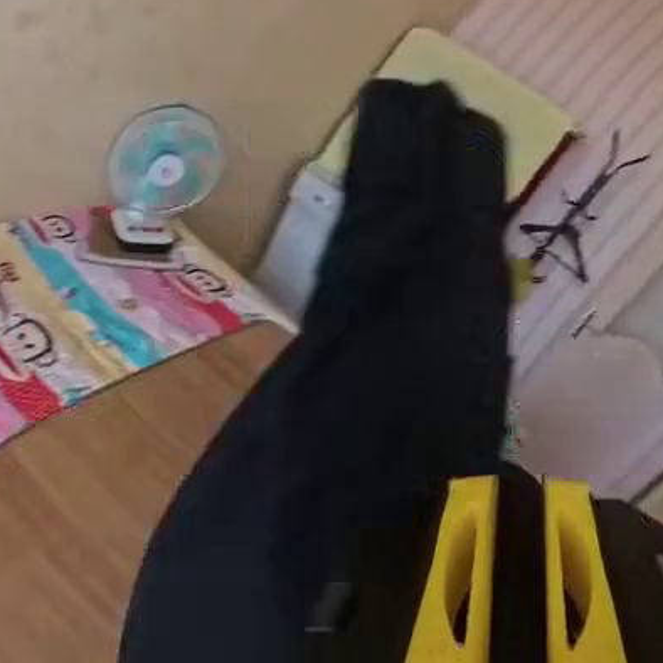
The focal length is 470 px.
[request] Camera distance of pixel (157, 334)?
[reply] The distance from the camera to pixel (157, 334) is 119.0 centimetres.
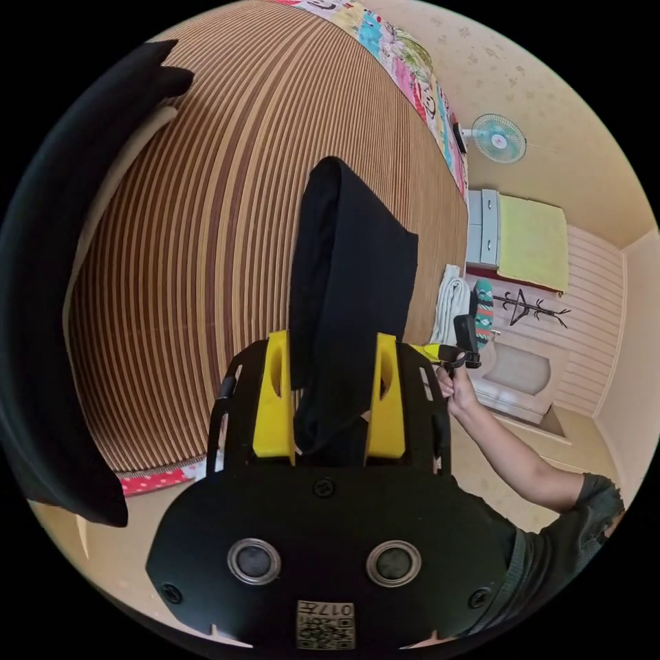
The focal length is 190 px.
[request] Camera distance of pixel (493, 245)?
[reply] The distance from the camera to pixel (493, 245) is 131.2 centimetres.
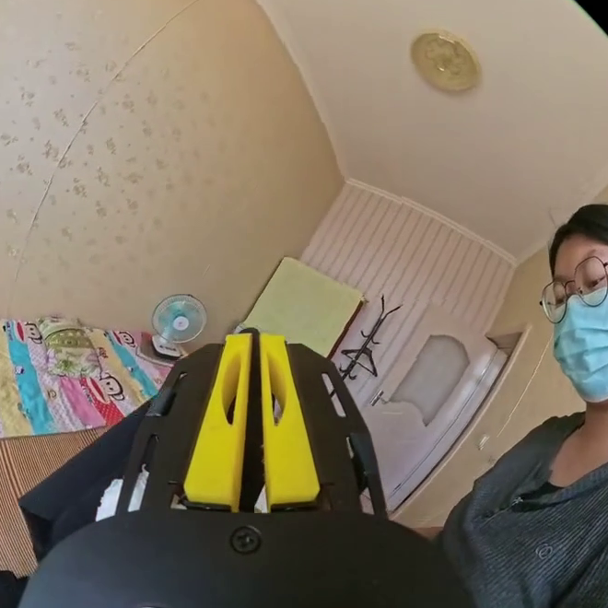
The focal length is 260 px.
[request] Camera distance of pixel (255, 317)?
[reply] The distance from the camera to pixel (255, 317) is 252.3 centimetres.
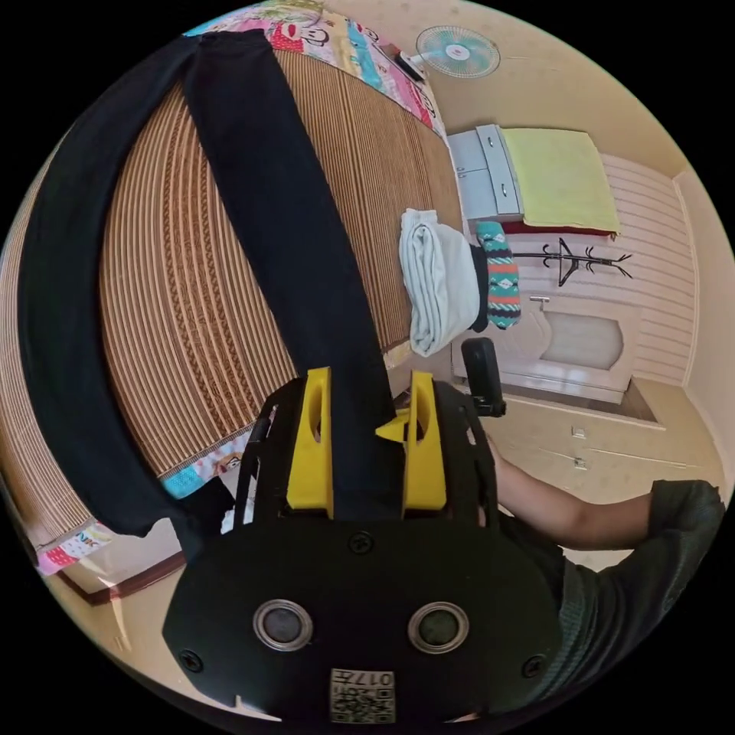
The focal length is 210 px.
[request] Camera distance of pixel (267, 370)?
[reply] The distance from the camera to pixel (267, 370) is 26.9 centimetres.
